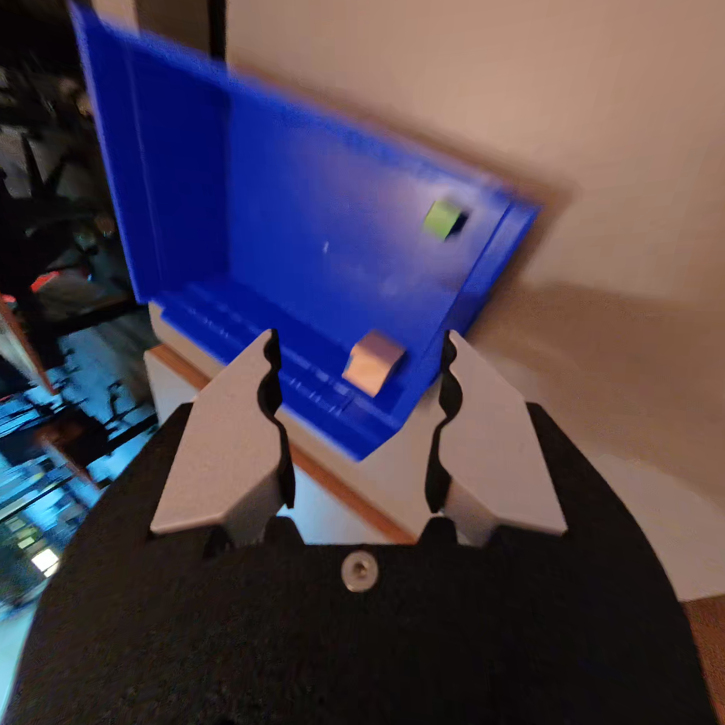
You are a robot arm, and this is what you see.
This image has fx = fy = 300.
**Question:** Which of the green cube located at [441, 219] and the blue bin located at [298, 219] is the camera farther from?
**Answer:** the blue bin

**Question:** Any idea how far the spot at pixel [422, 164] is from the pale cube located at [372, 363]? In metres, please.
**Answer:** 0.167 m

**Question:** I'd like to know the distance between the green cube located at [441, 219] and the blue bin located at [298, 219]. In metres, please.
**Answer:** 0.147 m

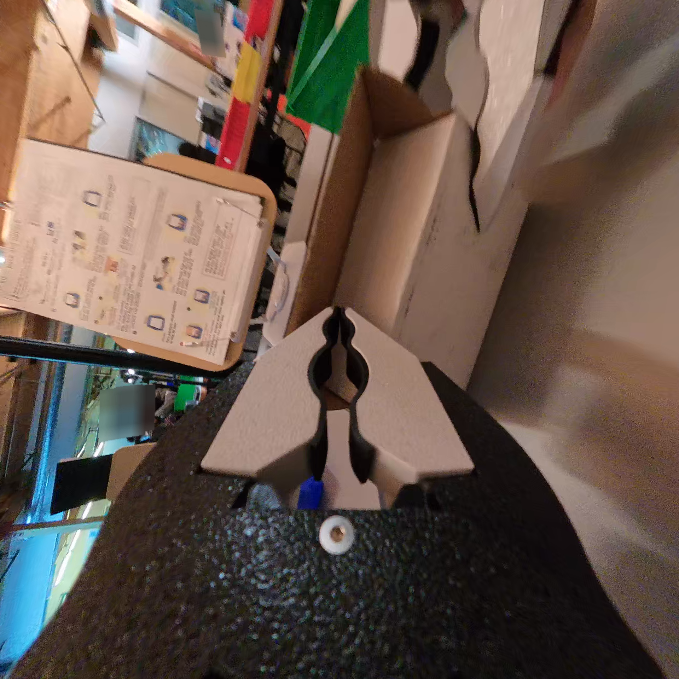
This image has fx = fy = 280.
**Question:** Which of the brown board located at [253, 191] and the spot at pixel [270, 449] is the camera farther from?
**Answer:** the brown board located at [253, 191]

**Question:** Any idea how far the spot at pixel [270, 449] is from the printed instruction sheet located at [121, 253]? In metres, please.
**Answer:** 0.573 m

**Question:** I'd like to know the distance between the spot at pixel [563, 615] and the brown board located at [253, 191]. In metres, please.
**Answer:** 0.556 m

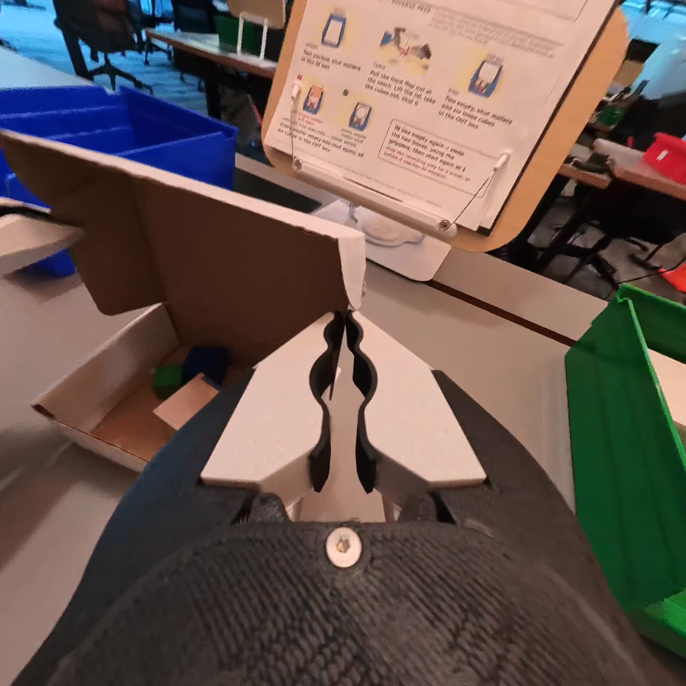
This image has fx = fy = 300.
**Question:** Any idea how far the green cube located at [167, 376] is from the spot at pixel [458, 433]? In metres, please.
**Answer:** 0.227 m

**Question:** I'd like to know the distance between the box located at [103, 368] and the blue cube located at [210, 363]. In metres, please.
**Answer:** 0.067 m

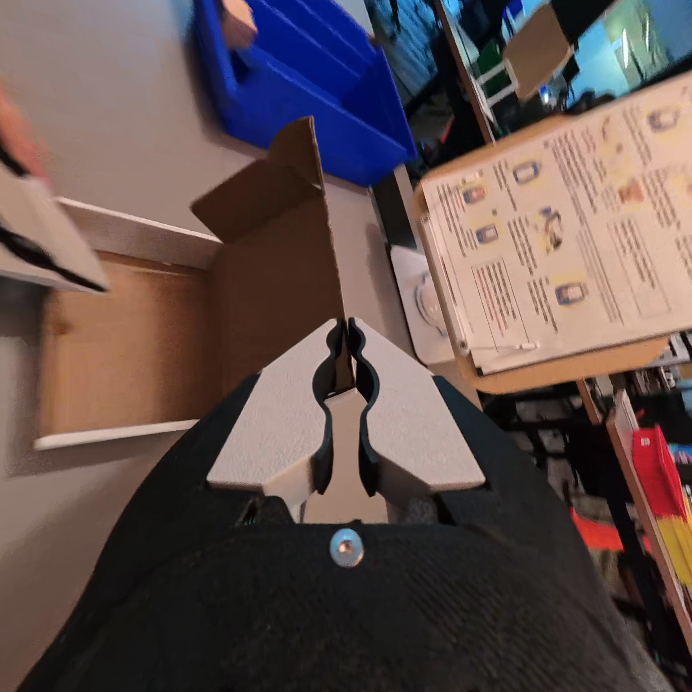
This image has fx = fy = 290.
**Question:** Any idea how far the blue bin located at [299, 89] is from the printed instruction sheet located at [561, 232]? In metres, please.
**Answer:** 0.358 m

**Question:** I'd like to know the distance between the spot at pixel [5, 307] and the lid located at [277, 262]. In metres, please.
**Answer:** 0.182 m

